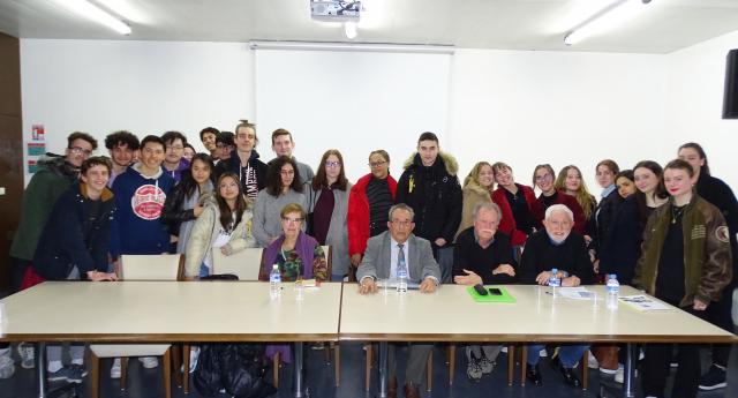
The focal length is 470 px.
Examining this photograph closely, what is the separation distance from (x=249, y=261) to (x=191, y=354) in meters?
0.82

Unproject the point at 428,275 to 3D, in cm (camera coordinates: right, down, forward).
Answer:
(39, 50, 307)

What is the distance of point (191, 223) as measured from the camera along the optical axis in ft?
11.8

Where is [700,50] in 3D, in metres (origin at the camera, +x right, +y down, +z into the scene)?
(4.25, -1.91, 6.01)

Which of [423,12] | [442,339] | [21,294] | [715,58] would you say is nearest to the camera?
[442,339]

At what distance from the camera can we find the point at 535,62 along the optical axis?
256 inches

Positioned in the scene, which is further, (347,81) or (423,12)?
(347,81)

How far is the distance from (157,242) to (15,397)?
4.28 feet

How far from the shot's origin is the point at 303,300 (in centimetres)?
267

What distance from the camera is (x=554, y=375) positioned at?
3.50 m

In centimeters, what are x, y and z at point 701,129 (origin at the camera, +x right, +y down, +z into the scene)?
(429, -89, 604)

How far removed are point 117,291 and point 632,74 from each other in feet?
22.6

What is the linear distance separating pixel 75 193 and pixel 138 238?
2.15 ft

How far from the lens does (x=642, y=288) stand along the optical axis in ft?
10.2

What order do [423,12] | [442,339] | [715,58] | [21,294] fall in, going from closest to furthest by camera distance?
[442,339] → [21,294] → [423,12] → [715,58]

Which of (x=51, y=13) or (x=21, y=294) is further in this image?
(x=51, y=13)

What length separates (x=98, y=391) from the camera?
2.84 m

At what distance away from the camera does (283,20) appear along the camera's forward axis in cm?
518

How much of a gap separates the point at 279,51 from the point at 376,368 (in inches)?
171

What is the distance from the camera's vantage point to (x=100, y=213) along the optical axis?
3133 mm

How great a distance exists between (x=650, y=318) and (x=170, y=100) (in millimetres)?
5963

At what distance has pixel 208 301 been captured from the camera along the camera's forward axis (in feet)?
8.58

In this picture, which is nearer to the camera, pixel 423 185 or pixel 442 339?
pixel 442 339
